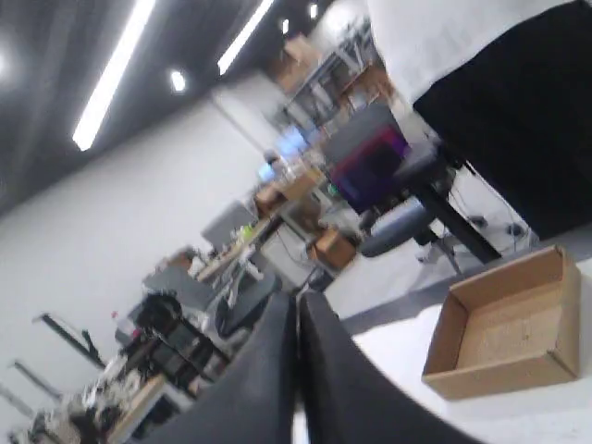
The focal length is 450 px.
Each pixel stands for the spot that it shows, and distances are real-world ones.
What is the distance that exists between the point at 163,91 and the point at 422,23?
479.7 cm

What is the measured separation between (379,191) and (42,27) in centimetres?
279.3

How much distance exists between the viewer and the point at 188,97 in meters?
5.68

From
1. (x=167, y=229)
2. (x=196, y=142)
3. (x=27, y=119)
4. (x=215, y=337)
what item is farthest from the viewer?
(x=196, y=142)

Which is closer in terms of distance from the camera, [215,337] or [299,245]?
[215,337]

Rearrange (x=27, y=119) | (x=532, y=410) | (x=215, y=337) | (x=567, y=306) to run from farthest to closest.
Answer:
1. (x=27, y=119)
2. (x=215, y=337)
3. (x=567, y=306)
4. (x=532, y=410)

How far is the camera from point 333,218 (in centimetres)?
378.5

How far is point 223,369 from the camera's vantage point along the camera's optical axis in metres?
2.54

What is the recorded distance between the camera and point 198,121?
18.345 feet

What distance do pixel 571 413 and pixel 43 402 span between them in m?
4.26

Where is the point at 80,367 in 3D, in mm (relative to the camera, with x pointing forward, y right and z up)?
(3929, -1848, -1427)

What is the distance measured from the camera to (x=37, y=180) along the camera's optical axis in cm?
441.2

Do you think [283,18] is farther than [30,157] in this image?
Yes

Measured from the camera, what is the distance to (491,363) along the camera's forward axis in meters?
0.43

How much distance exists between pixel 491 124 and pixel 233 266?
2591 mm

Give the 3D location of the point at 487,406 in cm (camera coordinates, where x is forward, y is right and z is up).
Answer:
(44.9, 18.7, -20.1)

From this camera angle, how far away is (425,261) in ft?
8.04

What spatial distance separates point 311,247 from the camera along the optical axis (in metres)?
3.73

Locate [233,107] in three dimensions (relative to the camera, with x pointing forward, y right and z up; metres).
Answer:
(5.872, -0.810, 1.213)

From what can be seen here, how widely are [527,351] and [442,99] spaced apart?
0.65 metres

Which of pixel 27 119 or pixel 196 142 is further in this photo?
pixel 196 142

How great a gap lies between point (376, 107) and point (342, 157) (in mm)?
311

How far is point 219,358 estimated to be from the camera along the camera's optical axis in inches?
92.68
